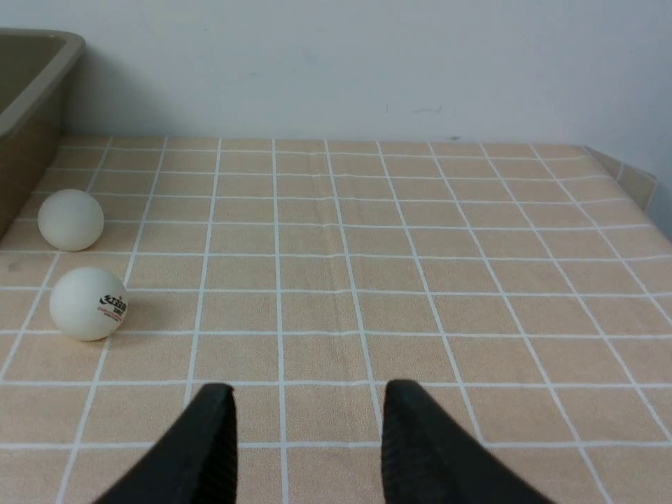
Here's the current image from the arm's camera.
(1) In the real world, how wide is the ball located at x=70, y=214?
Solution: 1.6 inches.
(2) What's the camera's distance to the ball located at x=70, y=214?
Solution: 15.8 inches.
